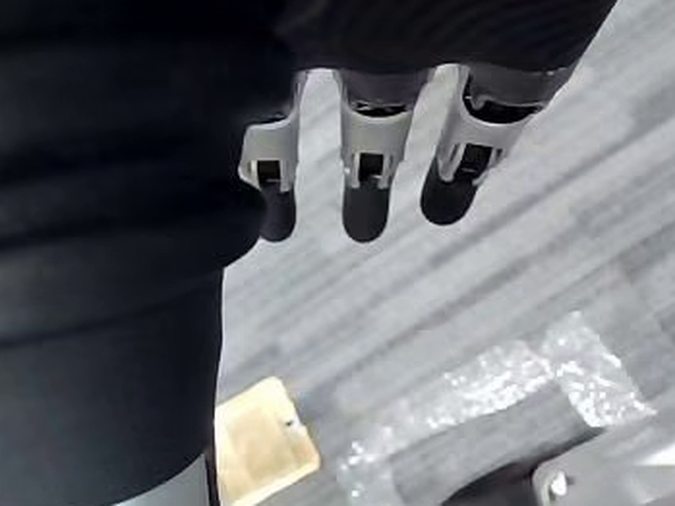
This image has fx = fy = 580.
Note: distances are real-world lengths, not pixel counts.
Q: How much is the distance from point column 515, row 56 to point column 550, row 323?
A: 51.8 cm
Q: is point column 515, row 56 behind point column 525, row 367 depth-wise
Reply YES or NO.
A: NO
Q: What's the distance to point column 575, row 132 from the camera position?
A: 64.1 cm
